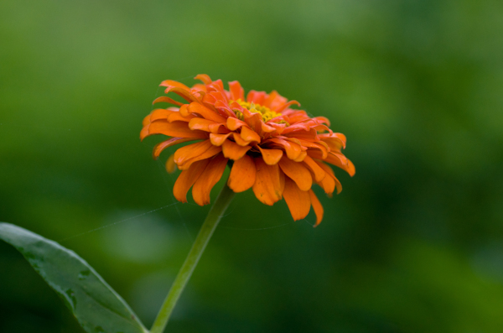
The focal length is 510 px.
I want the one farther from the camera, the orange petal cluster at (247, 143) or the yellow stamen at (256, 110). the yellow stamen
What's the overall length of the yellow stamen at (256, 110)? 2.2 cm
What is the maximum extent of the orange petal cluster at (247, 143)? 6.5 cm
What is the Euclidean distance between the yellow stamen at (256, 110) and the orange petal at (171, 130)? 3.8 cm
